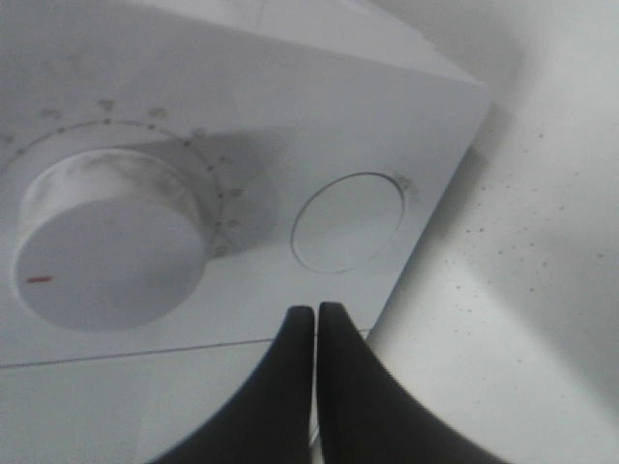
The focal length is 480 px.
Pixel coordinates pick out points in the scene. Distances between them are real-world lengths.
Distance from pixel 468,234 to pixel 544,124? 3.9 cm
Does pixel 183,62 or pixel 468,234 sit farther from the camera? pixel 468,234
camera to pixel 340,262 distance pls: 13.7 cm
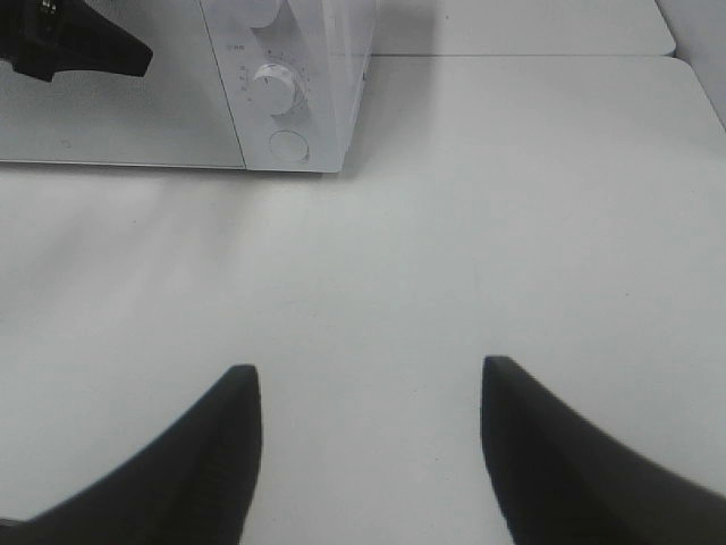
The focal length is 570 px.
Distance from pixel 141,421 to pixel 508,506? 33.4 cm
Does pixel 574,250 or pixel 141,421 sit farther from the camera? pixel 574,250
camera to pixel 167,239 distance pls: 49.0 cm
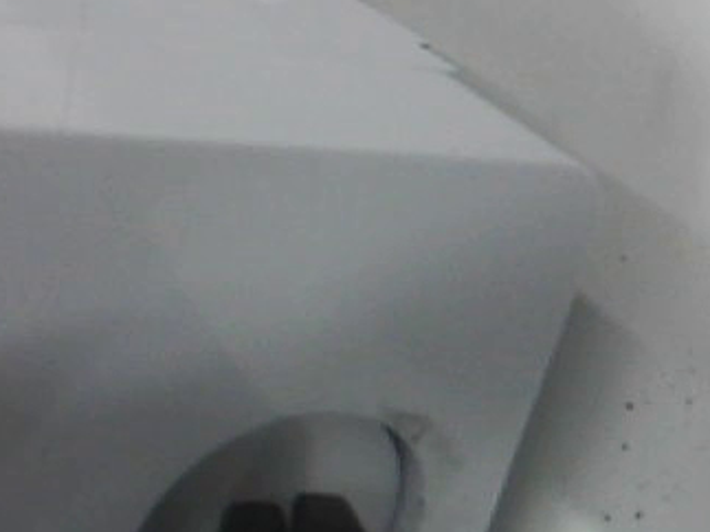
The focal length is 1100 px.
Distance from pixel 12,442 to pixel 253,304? 2.6 cm
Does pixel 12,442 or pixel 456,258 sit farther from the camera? pixel 456,258
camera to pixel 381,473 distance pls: 12.5 cm
